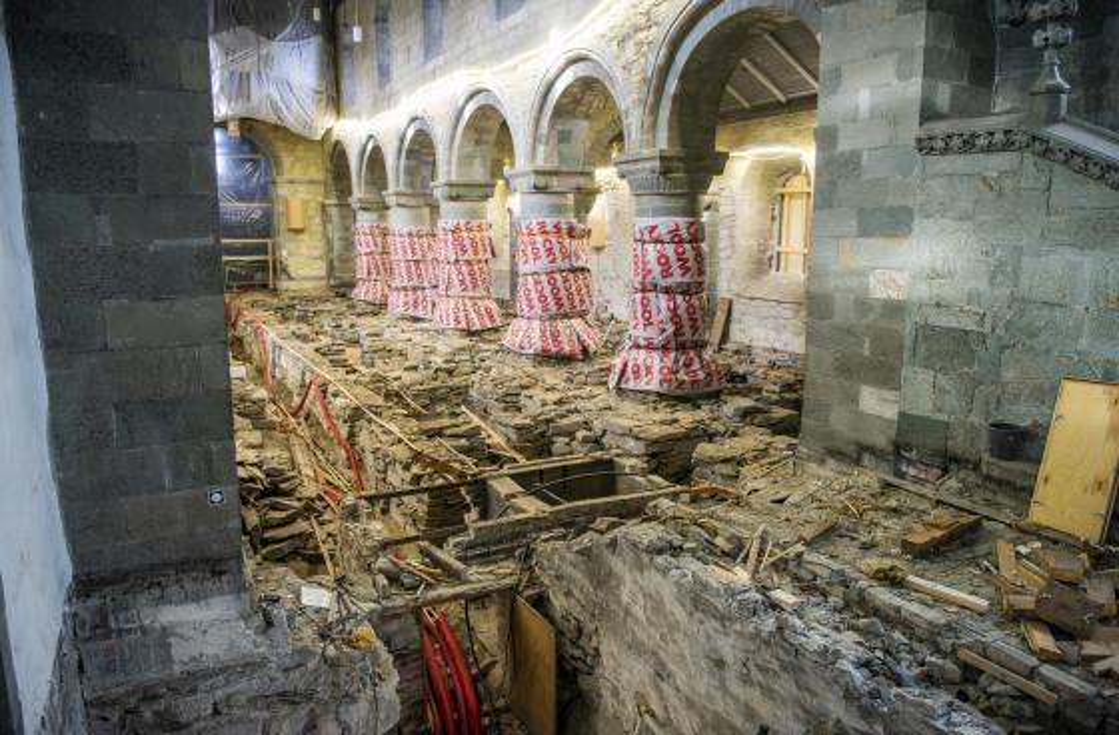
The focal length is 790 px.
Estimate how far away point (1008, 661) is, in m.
3.844
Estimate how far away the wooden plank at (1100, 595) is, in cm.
421.9
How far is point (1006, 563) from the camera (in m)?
4.871
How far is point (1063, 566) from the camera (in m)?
4.566
